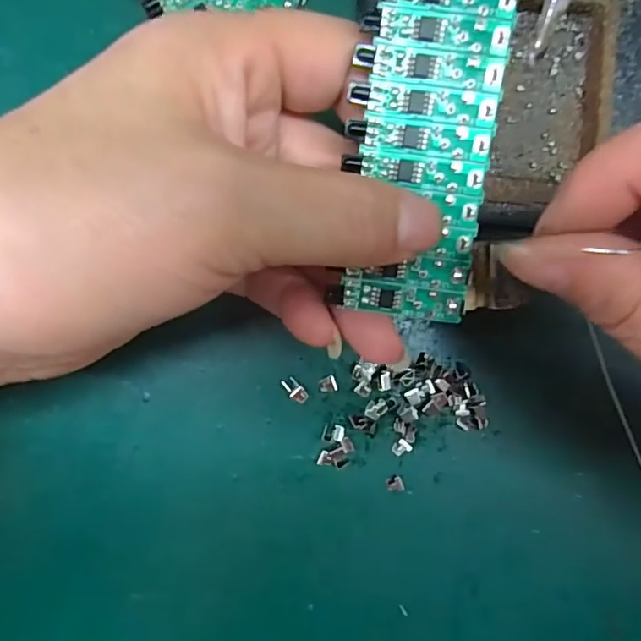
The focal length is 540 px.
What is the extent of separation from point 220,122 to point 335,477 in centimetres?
12.4

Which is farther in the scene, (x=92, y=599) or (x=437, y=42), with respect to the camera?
(x=92, y=599)

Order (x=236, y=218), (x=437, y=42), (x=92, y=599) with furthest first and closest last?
(x=92, y=599)
(x=437, y=42)
(x=236, y=218)

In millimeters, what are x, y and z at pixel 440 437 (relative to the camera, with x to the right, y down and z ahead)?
(42, 41, 190)

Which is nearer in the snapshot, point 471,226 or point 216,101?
point 216,101

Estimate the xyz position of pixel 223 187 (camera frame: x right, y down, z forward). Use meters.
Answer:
(-0.017, -0.024, 0.094)

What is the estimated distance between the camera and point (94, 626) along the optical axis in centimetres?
17.7

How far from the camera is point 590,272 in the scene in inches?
4.51

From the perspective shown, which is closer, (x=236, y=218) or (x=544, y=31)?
(x=236, y=218)

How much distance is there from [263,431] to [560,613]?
5.01 inches

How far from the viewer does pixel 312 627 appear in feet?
0.610

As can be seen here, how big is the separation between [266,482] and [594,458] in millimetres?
118

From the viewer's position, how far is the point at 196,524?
182 millimetres

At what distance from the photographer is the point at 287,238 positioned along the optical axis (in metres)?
0.103

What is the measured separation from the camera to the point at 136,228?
9.2 cm

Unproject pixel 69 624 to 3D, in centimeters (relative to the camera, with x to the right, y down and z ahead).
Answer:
(-8.2, 9.9, 17.6)

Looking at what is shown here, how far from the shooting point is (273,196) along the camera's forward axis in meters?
0.100

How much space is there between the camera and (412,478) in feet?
0.621

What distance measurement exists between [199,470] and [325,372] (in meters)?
0.054

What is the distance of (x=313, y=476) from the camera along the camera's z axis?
0.186 meters

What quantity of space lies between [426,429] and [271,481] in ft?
0.188

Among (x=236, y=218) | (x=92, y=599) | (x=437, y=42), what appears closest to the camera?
(x=236, y=218)
